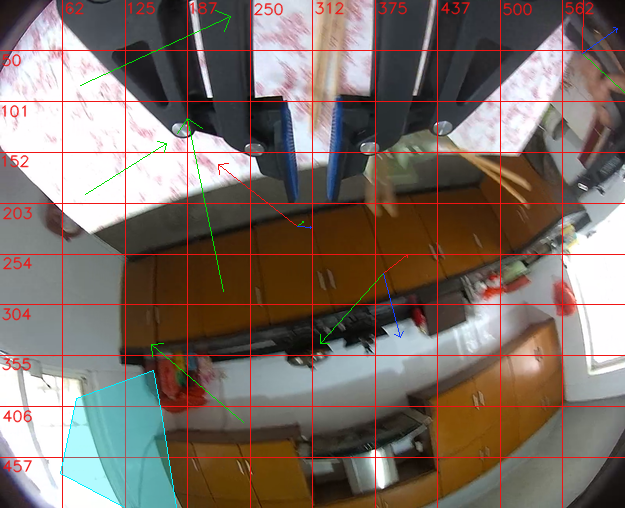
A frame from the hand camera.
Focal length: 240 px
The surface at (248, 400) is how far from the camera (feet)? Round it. Around 5 ft.
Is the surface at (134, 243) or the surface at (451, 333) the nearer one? The surface at (134, 243).
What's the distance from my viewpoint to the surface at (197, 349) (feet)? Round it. Around 5 ft.
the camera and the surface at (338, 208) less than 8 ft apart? Yes.
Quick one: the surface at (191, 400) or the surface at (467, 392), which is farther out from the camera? The surface at (191, 400).
